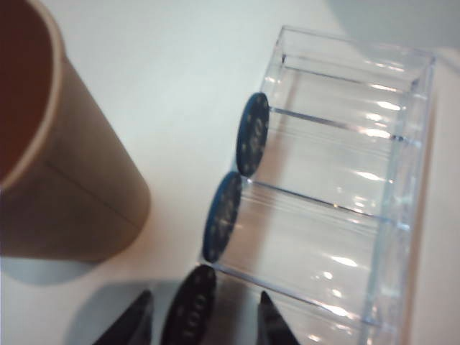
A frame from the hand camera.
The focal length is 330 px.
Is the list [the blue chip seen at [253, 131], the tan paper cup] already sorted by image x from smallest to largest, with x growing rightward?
no
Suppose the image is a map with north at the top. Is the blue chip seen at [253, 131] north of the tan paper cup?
yes
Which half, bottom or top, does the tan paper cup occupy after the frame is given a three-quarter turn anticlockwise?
top
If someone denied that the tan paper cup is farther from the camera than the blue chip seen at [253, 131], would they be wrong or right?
right
